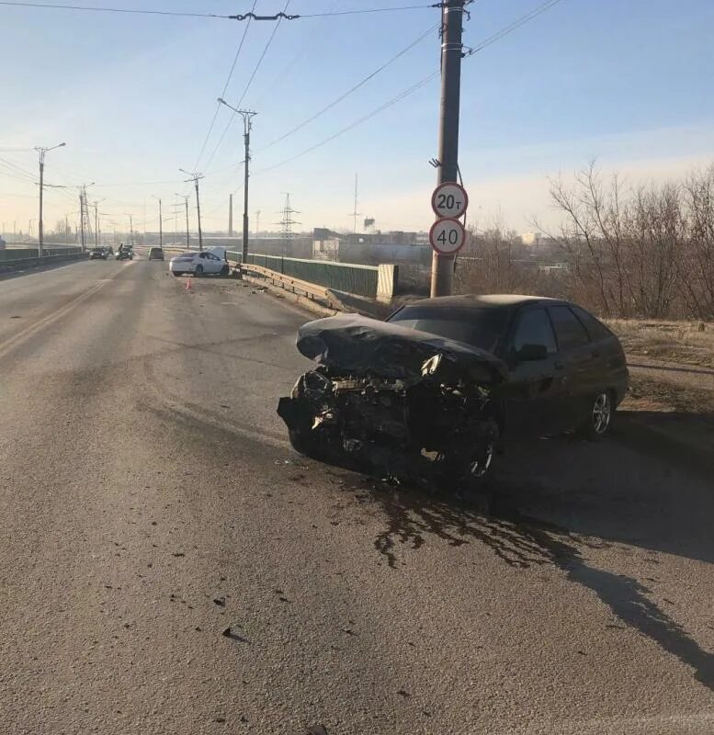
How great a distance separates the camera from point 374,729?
2.66 m

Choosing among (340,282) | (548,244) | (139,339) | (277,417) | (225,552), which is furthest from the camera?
(548,244)

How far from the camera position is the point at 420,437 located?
5309mm

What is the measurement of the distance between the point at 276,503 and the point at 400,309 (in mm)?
2988

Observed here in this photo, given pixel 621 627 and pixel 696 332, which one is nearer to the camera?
pixel 621 627

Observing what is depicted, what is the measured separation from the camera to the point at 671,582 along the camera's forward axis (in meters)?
4.04

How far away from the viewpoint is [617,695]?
2.92m

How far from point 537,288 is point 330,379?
106ft

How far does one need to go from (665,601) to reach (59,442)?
5365 mm

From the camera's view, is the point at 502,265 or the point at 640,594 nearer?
the point at 640,594

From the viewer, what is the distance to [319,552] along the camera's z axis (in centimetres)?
433

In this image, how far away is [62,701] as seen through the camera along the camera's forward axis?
9.12 ft

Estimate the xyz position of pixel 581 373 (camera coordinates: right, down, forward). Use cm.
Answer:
(218, 6, 682)

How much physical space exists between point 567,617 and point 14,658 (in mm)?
2627

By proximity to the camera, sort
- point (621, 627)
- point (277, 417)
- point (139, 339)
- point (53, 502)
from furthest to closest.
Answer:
point (139, 339) > point (277, 417) > point (53, 502) > point (621, 627)

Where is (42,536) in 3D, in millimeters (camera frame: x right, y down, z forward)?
(-1998, 1072, 4461)

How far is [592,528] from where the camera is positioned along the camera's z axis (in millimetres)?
4883

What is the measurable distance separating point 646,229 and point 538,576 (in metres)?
26.0

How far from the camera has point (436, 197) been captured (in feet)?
33.6

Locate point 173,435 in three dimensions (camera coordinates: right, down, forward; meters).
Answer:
(-1.85, 0.68, 7.05)

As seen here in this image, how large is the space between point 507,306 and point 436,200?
163 inches

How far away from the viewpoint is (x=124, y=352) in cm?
1251

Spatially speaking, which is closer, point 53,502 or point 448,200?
point 53,502
